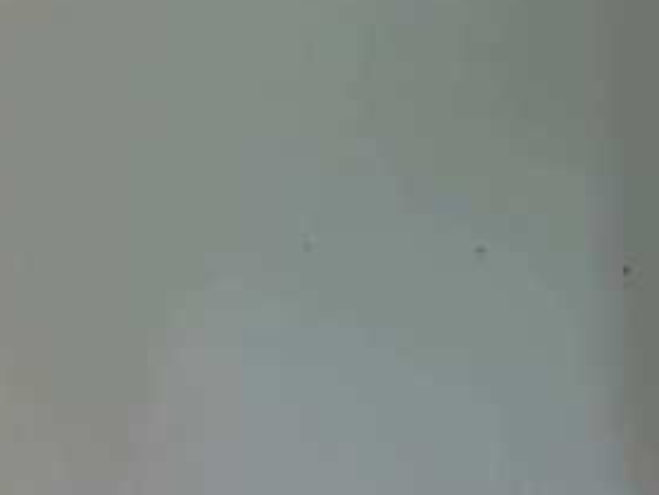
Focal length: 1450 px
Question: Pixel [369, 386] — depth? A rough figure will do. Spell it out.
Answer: twenty-five centimetres

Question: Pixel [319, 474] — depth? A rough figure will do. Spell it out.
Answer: twenty-five centimetres

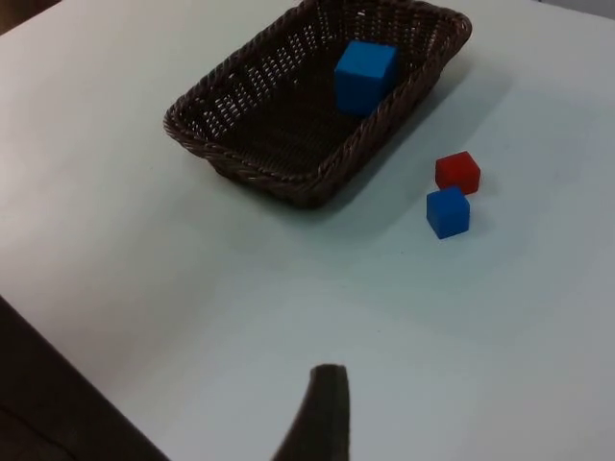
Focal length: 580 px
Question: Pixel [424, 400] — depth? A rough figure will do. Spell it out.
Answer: forty-one centimetres

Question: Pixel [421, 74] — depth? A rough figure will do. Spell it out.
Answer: fifty-six centimetres

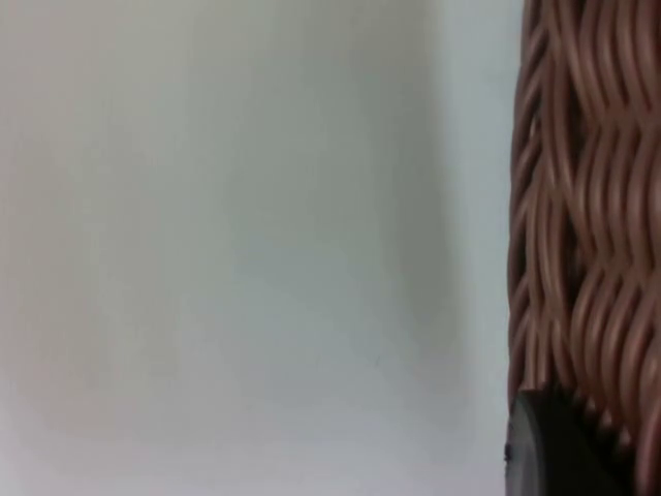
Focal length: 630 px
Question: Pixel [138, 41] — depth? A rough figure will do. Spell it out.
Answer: twenty-six centimetres

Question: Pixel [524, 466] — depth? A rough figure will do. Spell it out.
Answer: eleven centimetres

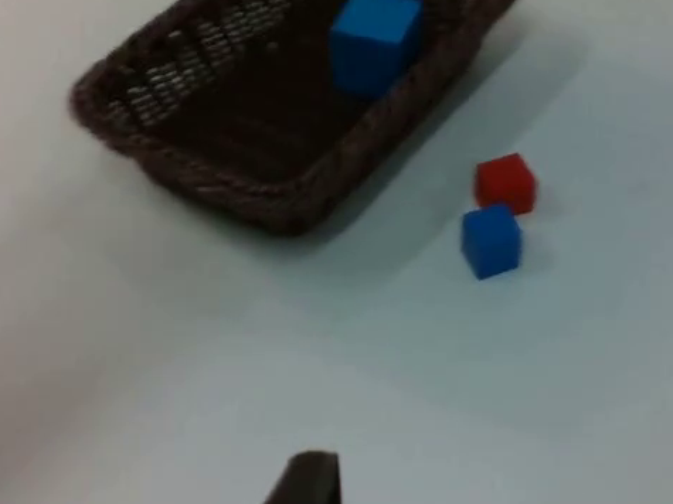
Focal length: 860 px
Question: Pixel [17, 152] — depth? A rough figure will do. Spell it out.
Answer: sixty-three centimetres

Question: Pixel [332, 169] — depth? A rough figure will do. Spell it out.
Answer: fifty-one centimetres

